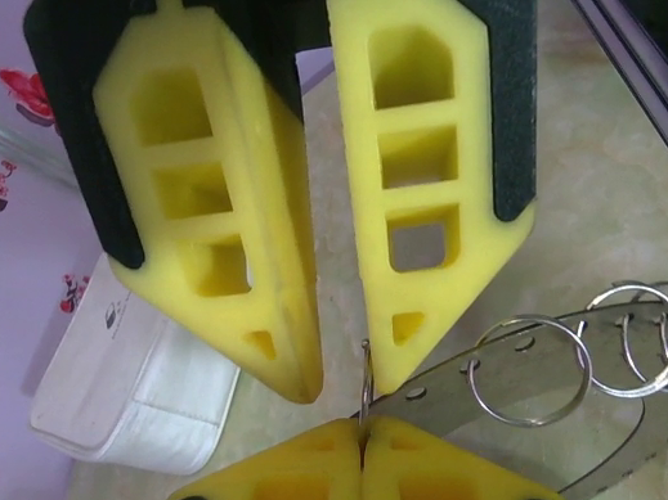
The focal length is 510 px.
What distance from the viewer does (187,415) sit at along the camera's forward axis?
433 mm

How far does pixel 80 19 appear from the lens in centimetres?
6.8

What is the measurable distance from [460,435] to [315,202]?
0.964ft

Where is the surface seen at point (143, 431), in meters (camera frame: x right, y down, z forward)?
(-0.153, 0.146, 0.409)

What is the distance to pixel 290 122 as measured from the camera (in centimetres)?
10.2

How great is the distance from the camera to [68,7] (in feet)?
0.221

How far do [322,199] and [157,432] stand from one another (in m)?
0.262

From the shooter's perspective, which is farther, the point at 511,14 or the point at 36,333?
the point at 36,333

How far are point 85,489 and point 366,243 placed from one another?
2.115ft

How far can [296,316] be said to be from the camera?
0.272 feet

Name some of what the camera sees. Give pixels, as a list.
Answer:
- flat metal strip [448,392]

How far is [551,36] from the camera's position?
1.312 ft

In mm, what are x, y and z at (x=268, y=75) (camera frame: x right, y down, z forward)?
(-11, -30, 89)

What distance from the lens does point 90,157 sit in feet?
0.241

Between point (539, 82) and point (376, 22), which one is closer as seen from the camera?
point (376, 22)

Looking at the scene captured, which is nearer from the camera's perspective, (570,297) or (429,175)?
(429,175)

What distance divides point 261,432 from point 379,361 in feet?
1.218

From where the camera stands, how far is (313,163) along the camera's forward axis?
56.6 centimetres
